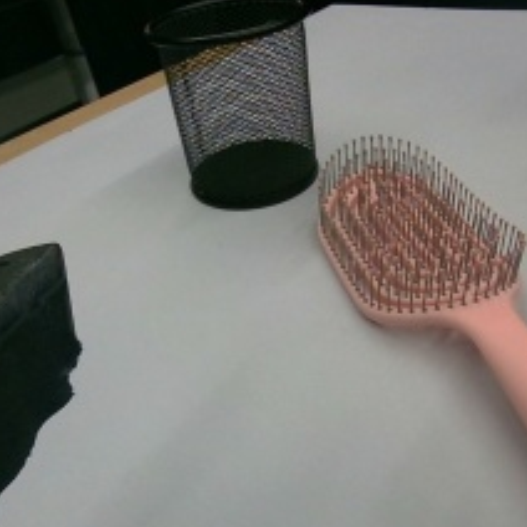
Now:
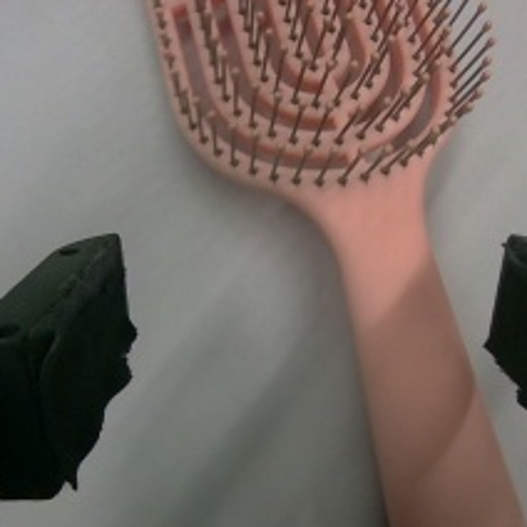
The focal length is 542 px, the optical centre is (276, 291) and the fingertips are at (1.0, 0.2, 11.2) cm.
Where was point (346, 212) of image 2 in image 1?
[471, 314]
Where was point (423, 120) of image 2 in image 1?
[503, 282]
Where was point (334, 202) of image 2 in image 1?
[461, 312]
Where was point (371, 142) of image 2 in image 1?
[474, 289]
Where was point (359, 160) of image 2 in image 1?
[469, 295]
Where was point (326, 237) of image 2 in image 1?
[464, 334]
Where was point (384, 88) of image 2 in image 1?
[473, 274]
